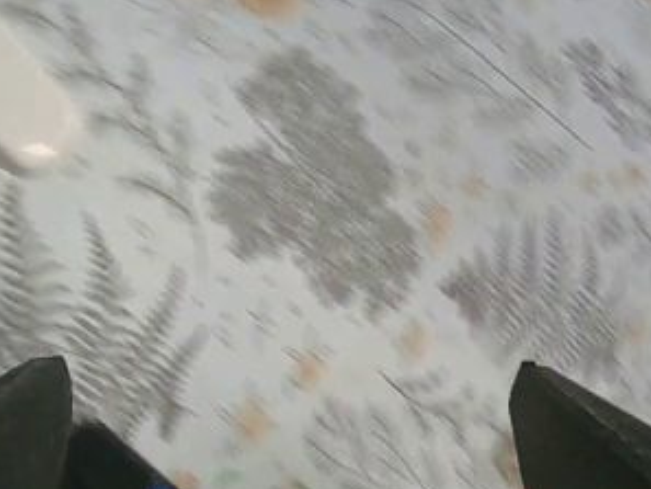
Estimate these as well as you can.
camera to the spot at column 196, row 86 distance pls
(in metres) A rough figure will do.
~0.33 m
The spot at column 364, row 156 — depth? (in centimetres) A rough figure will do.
~39 cm
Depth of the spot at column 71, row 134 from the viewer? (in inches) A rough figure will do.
~10 in
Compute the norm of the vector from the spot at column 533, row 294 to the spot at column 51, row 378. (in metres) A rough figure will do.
~0.36 m
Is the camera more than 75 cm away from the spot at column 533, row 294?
nope
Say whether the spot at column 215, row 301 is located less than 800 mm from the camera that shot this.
yep
